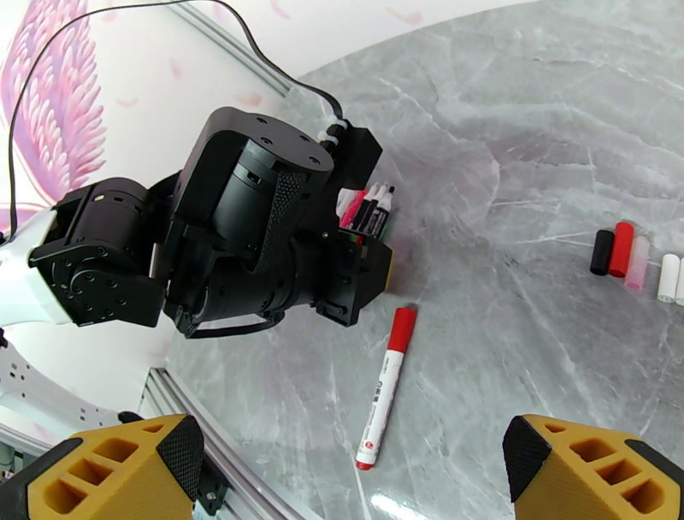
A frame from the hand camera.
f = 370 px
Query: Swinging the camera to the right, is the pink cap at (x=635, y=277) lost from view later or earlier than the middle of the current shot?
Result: Later.
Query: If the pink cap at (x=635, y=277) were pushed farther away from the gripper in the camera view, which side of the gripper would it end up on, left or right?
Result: Right.
